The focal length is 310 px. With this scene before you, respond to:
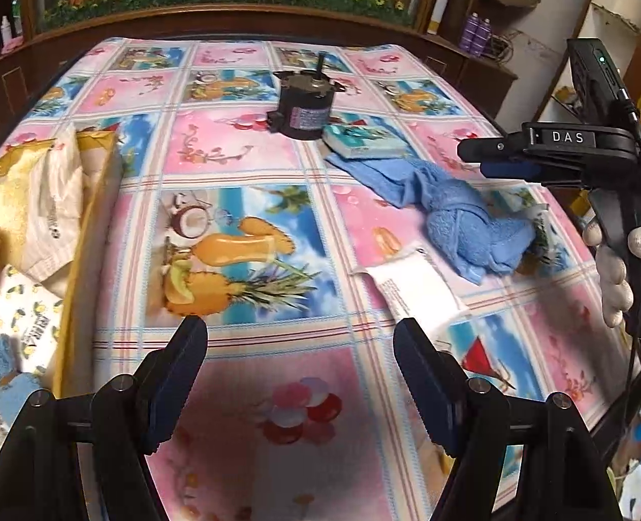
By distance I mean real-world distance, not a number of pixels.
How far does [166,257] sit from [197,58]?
41.1 cm

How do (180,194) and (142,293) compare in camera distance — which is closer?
(142,293)

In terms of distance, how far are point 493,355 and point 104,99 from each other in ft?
1.656

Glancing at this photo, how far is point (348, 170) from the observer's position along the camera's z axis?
0.282m

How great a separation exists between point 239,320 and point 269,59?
1.522ft

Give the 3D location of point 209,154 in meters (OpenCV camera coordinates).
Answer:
(-0.102, -0.098, 0.264)

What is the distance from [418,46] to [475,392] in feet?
5.064

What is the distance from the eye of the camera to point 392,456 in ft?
0.482

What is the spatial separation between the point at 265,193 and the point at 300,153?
6.8 cm

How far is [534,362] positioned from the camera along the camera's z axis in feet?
0.655

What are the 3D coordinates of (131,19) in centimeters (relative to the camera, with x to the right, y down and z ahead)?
(-69.8, -90.4, 75.2)

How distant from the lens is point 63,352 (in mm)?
98

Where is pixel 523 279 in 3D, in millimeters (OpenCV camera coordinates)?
(192, 20, 251)

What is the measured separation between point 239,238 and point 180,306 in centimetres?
6.5

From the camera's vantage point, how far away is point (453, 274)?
0.237 m

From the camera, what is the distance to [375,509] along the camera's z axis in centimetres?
12.6

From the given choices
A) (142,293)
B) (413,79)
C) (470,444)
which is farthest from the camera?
(413,79)

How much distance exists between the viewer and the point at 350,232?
23.9 cm

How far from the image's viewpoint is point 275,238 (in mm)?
221

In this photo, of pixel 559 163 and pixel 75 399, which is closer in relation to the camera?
pixel 75 399

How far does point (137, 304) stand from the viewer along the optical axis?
16.8 centimetres

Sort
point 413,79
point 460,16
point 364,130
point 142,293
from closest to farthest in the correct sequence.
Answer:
point 142,293 → point 364,130 → point 413,79 → point 460,16

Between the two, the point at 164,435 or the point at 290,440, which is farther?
the point at 290,440
